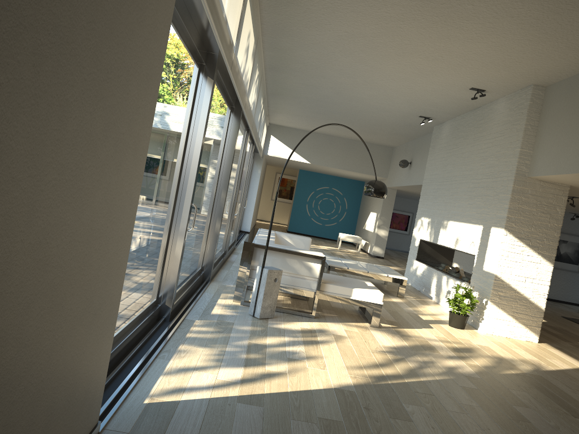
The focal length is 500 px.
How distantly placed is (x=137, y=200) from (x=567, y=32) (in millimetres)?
4113

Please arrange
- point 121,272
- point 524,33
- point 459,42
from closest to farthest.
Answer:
point 121,272 → point 524,33 → point 459,42

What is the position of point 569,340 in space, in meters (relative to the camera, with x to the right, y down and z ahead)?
(3.73, 1.73, 6.69)

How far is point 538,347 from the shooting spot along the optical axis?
586 centimetres

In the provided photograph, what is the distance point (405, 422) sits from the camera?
2941 mm

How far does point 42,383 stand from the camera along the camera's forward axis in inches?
58.2

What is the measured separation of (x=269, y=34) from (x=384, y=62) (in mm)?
1472

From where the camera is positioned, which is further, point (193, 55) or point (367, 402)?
point (193, 55)

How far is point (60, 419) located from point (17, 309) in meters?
0.66

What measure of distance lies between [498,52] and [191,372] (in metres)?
4.35

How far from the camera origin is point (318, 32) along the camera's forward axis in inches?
221

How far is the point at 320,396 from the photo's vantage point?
310cm

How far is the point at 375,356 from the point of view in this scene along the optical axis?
419cm

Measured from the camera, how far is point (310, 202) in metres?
17.1

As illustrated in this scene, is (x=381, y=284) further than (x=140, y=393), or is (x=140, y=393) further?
(x=381, y=284)

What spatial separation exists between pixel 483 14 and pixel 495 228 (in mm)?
2840

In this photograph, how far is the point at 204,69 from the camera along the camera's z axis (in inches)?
160

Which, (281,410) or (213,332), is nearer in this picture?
(281,410)

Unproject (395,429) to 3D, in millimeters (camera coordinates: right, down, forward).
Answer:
(598, 1233, 2826)

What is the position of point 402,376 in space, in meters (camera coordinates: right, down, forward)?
(0.85, 1.26, 3.80)

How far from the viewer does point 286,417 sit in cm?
271

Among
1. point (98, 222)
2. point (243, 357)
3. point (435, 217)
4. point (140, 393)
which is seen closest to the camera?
point (98, 222)

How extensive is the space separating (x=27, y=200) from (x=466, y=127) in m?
7.70
